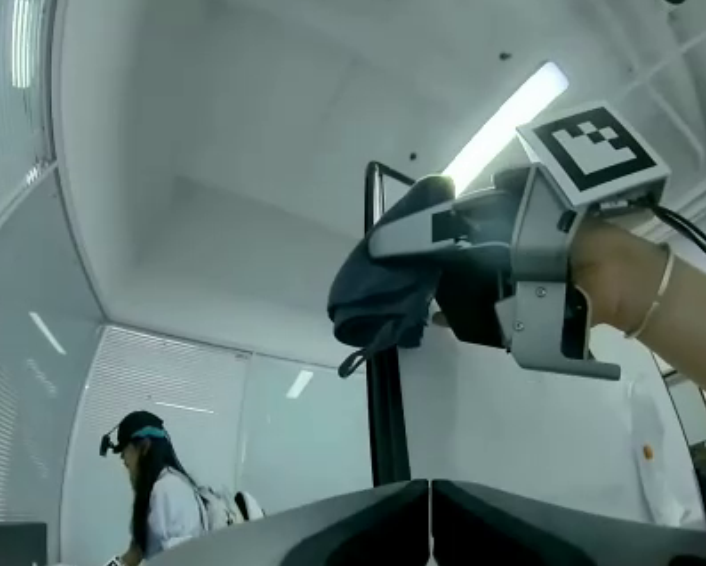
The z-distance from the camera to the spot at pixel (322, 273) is 2.72 m.
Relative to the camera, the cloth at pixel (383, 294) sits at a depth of 0.19 m.
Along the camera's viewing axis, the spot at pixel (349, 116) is 2.14 m out.
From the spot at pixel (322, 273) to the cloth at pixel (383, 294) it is 2.55 m.
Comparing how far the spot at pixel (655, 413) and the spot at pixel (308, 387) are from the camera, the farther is the spot at pixel (308, 387).
